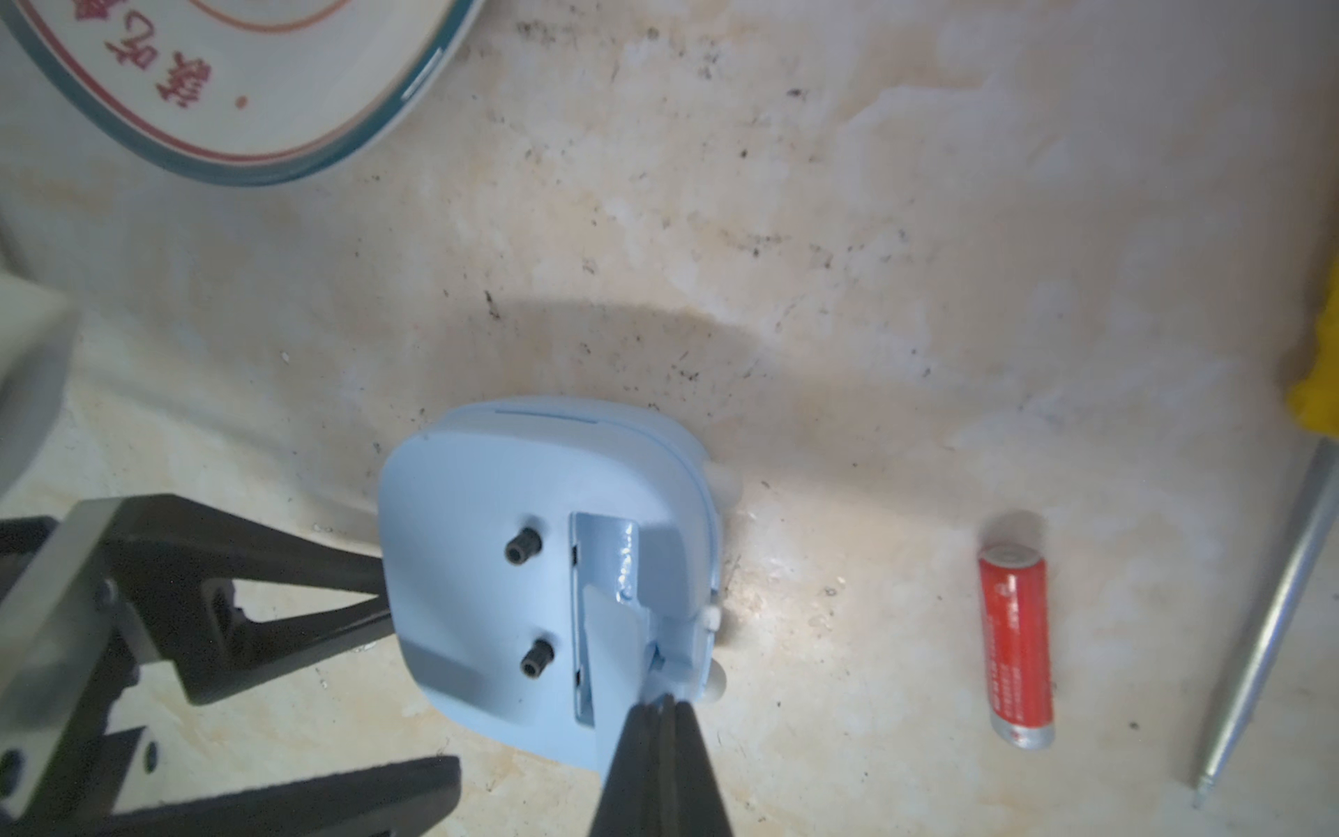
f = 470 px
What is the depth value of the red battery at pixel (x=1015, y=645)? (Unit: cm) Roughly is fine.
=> about 11 cm
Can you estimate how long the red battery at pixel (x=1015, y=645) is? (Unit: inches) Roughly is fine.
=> about 2 in
